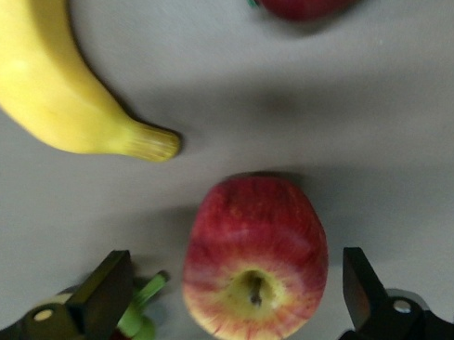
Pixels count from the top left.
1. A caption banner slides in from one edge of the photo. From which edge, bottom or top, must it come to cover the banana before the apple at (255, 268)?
top
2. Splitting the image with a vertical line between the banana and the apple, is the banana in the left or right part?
left
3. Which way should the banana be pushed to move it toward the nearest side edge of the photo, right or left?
left
